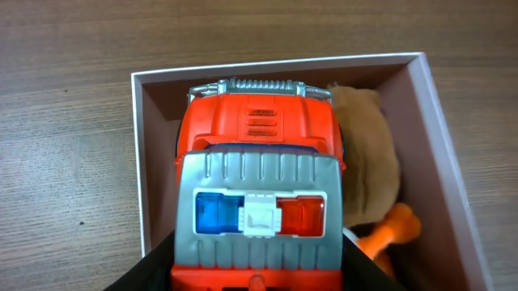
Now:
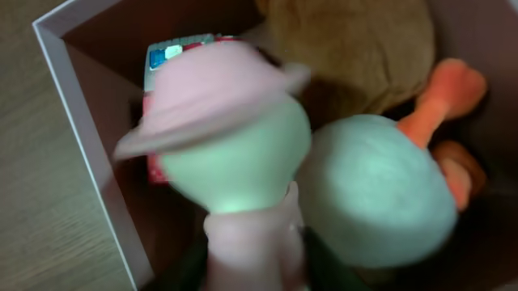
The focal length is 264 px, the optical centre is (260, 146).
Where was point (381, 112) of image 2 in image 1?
[350, 227]
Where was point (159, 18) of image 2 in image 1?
hidden
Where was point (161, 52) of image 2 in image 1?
hidden
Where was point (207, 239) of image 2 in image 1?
on the gripper
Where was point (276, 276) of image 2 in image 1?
out of view
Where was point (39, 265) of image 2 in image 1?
out of view
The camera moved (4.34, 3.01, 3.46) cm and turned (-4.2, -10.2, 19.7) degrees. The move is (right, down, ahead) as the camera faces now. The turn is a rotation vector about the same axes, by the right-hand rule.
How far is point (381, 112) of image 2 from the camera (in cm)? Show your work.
In image 1: (350, 227)
Lens distortion: small
With the camera's turn undone = (350, 227) rotated by (4.2, 10.2, -19.7) degrees = (425, 167)
Shift in y = 167 − 112 = 55 px
Pixels from centre = 167 − 146 = 21 px
Depth = (focal length × move down − pixels from centre × move ahead) ÷ shift = (264 × 3.01 − 21 × 3.46) ÷ 55 = (794.64 − 72.66) ÷ 55 = 721.98 ÷ 55 = 13.1 cm
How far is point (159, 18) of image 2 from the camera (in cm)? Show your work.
In image 1: hidden, so can't triangulate
Depth ≈ 15.3 cm
